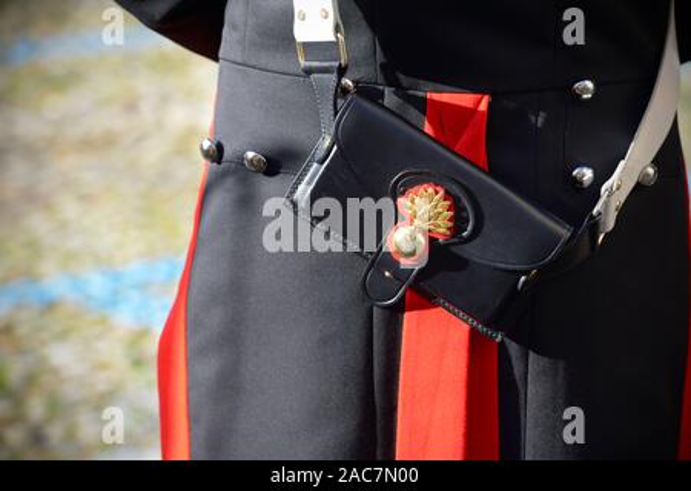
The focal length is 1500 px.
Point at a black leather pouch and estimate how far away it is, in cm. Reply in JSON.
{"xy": [453, 255], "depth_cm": 110.3}
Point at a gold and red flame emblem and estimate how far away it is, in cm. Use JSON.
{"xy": [421, 221], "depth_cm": 108.7}
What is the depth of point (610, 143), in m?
1.111
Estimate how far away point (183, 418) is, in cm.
118.5
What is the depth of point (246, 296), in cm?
114.1
